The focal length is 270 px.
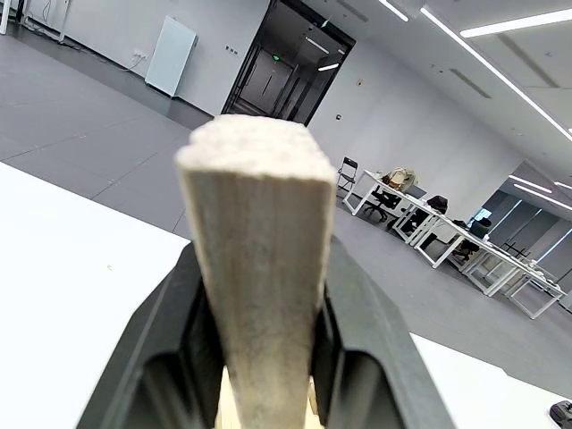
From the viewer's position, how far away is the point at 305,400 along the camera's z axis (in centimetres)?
7.9

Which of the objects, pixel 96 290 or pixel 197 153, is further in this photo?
pixel 96 290

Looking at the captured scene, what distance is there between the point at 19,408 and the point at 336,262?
0.890 feet

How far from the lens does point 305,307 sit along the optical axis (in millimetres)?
60

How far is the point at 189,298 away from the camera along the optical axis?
0.060 metres

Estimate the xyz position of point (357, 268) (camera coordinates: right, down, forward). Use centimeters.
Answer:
(1.9, 1.1, 6.8)

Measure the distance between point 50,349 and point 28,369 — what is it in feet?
0.074

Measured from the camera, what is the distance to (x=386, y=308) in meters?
0.060

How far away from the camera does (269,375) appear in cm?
7.1

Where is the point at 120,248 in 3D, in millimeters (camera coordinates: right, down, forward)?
(-220, 34, 371)

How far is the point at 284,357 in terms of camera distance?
0.068 metres

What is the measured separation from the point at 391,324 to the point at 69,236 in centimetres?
41.2

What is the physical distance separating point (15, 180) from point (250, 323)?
48.3 centimetres

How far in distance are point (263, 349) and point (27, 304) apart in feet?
1.005

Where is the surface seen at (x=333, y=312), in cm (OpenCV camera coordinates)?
(1.1, 1.9, 5.8)

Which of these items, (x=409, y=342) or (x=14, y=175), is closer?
(x=409, y=342)

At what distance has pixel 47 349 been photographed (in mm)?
234

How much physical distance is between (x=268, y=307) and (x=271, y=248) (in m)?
0.014

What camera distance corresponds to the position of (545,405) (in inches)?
23.00

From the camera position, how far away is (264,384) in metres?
0.073
